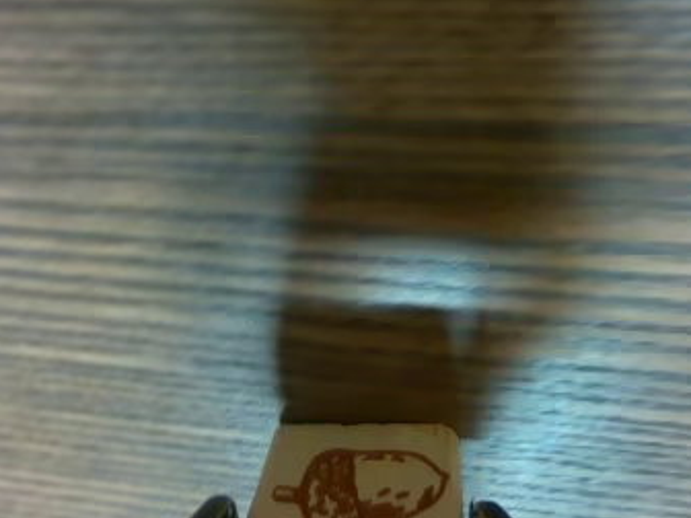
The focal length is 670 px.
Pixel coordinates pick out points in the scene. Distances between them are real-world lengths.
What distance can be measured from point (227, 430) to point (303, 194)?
4.7 centimetres

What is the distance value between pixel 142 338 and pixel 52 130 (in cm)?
3.5

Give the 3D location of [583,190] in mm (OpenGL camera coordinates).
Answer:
(30, 9, -85)

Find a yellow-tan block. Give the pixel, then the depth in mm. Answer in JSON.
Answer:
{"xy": [362, 486], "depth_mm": 93}

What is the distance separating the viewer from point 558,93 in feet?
0.264

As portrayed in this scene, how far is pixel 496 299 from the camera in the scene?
0.094 m

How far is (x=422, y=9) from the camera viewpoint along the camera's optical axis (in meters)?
0.079

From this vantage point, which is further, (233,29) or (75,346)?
(75,346)

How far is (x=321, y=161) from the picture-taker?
0.292 ft

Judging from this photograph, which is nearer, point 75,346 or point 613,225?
point 613,225

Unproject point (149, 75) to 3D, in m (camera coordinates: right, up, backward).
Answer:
(-0.025, 0.024, -0.087)

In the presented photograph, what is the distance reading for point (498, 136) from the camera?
84 millimetres

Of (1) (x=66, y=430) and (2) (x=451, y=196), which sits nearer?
(2) (x=451, y=196)

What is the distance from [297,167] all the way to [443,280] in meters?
0.026

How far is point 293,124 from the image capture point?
8.7cm

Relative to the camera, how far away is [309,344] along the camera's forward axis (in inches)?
4.05

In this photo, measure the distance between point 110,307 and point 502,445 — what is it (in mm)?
66

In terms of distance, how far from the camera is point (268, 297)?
0.100 m
